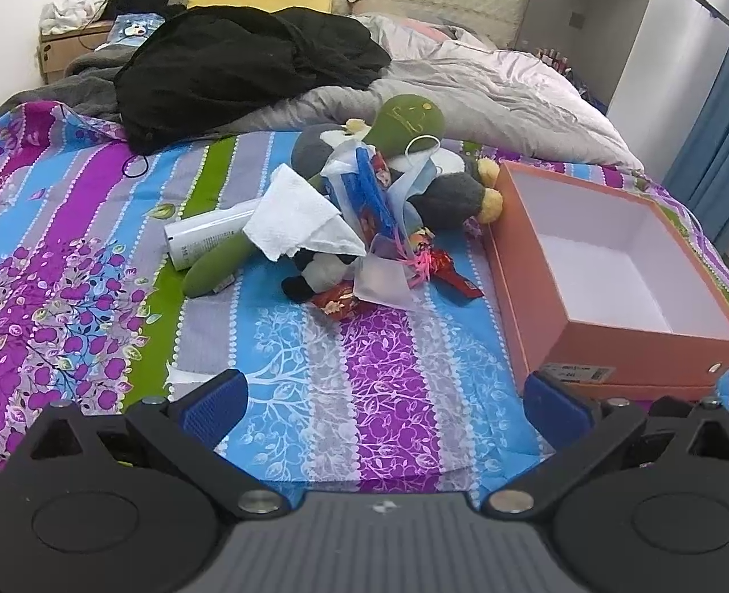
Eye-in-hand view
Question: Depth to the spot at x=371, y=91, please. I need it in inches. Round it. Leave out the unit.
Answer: 30

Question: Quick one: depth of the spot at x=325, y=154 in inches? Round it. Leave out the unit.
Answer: 23

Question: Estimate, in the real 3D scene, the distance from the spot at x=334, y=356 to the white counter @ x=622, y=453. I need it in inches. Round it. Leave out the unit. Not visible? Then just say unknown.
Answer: unknown

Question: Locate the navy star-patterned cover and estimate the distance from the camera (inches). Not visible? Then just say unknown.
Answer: unknown

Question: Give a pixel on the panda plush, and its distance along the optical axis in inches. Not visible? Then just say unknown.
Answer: x=315, y=271, 19 inches

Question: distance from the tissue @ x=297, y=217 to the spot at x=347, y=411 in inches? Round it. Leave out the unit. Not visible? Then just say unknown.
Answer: 8

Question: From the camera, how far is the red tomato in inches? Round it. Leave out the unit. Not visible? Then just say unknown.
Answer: unknown

